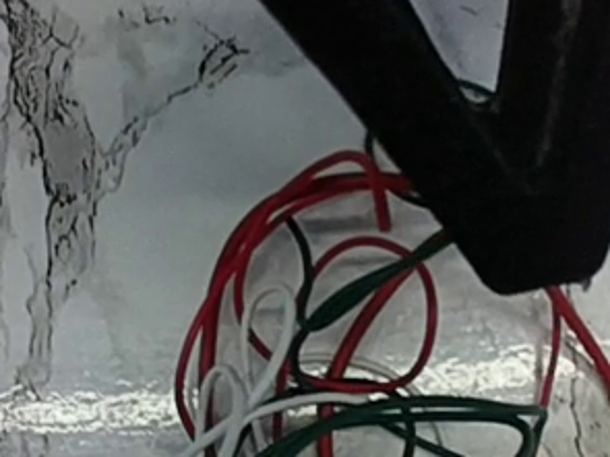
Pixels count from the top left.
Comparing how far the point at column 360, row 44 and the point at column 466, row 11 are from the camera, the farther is the point at column 466, row 11.
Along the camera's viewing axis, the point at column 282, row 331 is fifteen centimetres out.
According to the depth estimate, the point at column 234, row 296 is fifteen centimetres from the camera.
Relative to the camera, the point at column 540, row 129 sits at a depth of seven centimetres.
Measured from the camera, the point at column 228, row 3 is seventeen centimetres away.
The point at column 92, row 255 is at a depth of fifteen centimetres.
